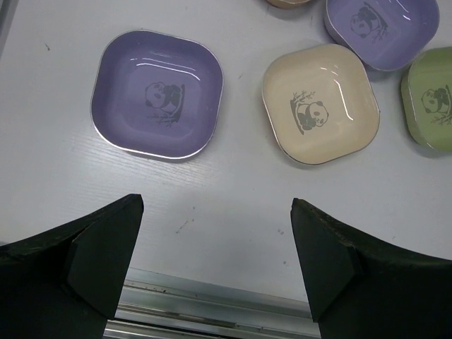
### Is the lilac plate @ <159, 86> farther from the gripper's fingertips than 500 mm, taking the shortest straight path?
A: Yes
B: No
B

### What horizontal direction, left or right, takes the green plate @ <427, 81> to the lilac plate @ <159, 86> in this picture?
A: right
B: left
B

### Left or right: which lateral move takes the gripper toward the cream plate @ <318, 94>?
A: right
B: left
A

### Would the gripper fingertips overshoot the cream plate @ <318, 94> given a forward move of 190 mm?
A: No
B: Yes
A

